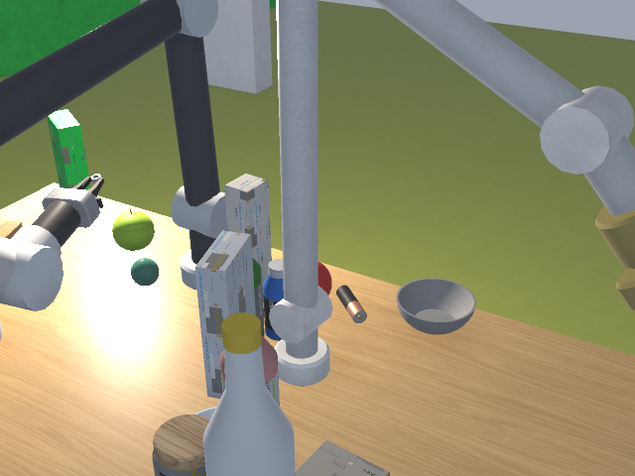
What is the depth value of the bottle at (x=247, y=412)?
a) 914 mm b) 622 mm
b)
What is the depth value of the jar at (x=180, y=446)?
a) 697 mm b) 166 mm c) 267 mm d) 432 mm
a)
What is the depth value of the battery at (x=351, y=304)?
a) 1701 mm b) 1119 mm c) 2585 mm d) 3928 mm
b)
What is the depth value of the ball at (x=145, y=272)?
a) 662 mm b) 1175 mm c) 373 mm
b)
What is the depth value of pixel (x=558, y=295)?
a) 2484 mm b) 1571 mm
a)
